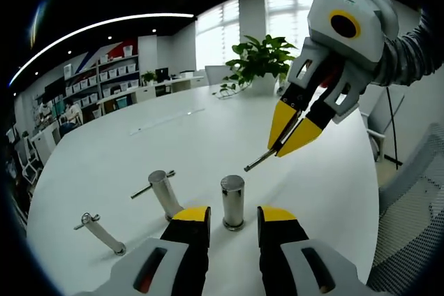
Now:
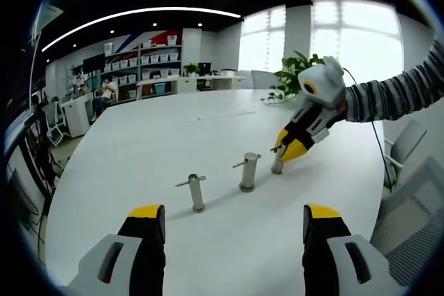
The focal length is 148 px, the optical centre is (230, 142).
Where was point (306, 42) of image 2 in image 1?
[262, 30]
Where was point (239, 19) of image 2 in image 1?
[193, 19]
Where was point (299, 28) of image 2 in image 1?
[253, 18]
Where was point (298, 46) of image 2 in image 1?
[254, 35]
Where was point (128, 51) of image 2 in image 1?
[87, 69]
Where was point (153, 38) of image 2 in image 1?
[109, 52]
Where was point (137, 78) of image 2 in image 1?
[98, 96]
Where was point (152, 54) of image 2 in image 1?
[110, 68]
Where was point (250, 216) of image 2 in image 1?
hidden
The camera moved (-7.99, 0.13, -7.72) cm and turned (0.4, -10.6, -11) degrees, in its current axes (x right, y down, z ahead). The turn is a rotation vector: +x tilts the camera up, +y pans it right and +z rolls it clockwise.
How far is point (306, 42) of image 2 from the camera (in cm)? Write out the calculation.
Same point in image 1: (262, 30)
Lens distortion: too large to triangulate
Estimated depth ≈ 200.9 cm
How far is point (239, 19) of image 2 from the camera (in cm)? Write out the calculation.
Same point in image 1: (193, 19)
Lens distortion: too large to triangulate
Estimated depth ≈ 350.0 cm
